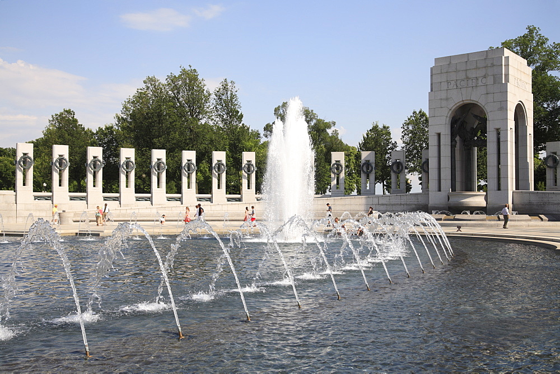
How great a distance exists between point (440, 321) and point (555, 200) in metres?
24.3

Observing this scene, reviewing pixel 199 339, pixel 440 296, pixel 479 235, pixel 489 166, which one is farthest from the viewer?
pixel 489 166

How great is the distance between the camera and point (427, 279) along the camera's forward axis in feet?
38.9

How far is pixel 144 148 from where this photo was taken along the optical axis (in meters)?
51.9

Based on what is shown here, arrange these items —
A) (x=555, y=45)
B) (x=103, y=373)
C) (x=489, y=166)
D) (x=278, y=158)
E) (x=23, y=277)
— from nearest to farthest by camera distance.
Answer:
(x=103, y=373) < (x=23, y=277) < (x=278, y=158) < (x=489, y=166) < (x=555, y=45)

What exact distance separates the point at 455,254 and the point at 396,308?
8039mm

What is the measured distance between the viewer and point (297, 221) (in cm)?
1842

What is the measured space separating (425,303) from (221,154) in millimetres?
27309

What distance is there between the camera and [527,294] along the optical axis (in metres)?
10.0

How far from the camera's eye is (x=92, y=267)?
43.6 ft

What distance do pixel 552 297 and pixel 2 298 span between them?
10.4 meters

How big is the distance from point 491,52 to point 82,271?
2712 cm

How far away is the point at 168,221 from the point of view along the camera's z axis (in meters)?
31.3

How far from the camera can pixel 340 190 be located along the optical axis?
36812mm

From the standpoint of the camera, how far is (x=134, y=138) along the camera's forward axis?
52.9m

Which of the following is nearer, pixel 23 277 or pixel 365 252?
pixel 23 277

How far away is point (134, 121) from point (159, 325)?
1875 inches

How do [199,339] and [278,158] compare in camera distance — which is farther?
[278,158]

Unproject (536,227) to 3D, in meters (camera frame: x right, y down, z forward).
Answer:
(12.45, 1.95, 25.00)

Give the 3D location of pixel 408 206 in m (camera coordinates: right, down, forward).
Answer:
(8.59, 1.33, 34.38)

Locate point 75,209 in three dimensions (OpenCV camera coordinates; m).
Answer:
(-12.67, 1.40, 31.84)

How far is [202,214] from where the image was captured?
28156mm

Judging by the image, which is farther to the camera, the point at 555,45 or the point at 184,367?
the point at 555,45
